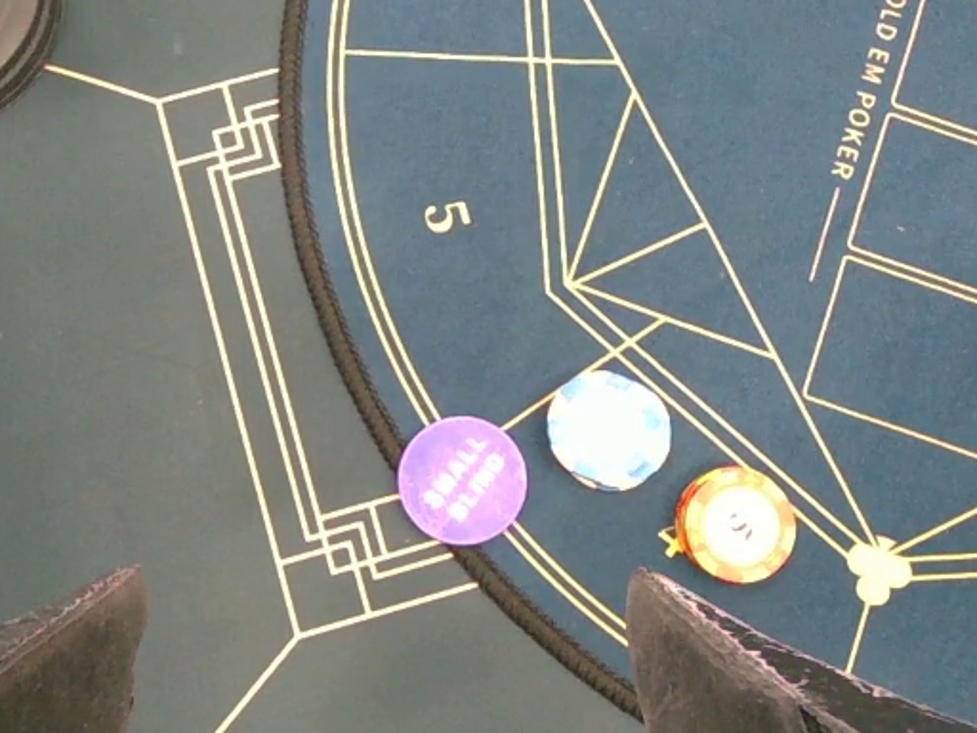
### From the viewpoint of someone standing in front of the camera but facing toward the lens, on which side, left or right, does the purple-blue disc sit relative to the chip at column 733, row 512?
right

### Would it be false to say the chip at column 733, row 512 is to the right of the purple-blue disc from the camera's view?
no

